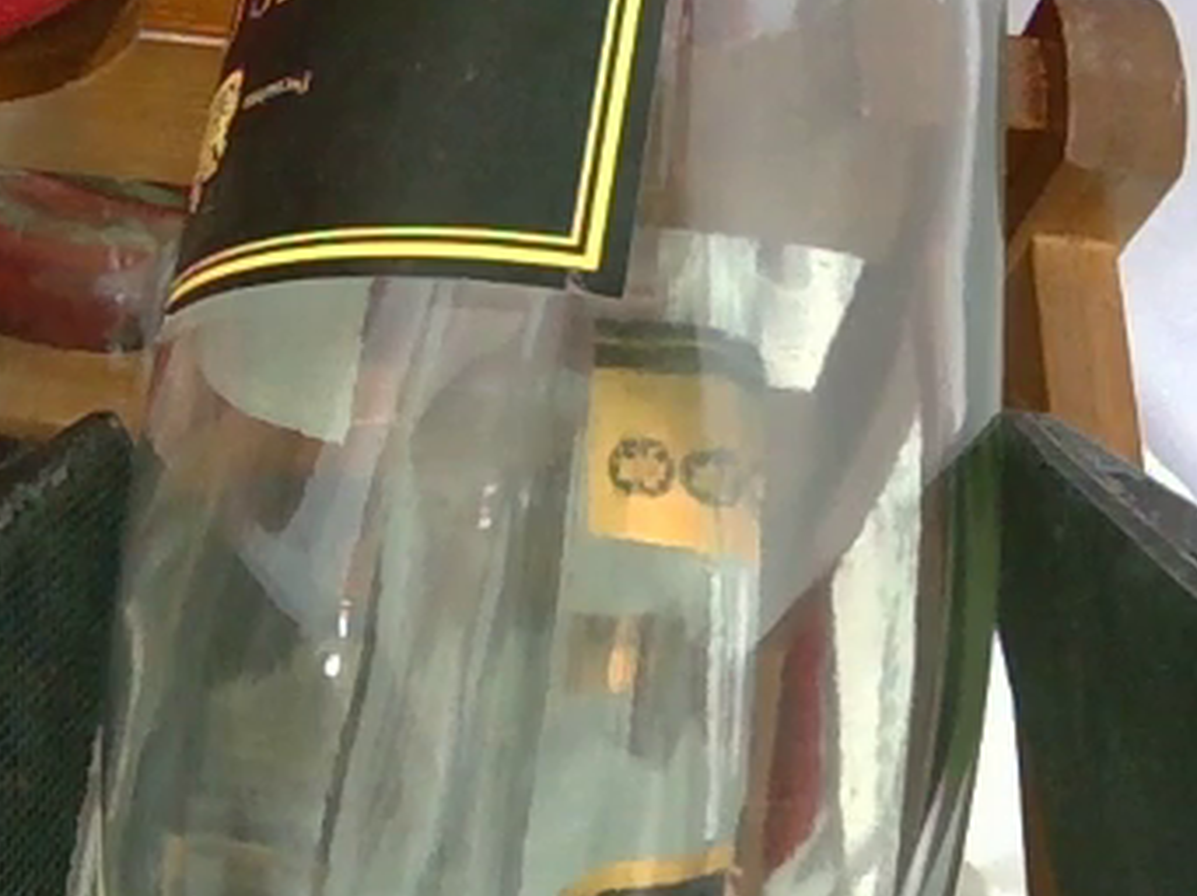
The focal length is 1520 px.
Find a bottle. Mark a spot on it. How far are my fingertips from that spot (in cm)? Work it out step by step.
Where the fingertips would meet: pixel (566, 449), depth ≈ 14.9 cm
Bottle: pixel (544, 754), depth ≈ 11.0 cm
Forward = object depth - fingertip depth = 11.0 - 14.9 = -3.9 cm
Right of the fingertips ≈ -0.1 cm
Down from the fingertips ≈ 1.7 cm
Total distance = √(forward² + right² + down²) = √((-3.9)² + (-0.1)² + 1.7²) = 4.3 cm
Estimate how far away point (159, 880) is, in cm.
11.5
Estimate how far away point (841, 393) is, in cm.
12.3
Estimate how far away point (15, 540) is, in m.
0.115
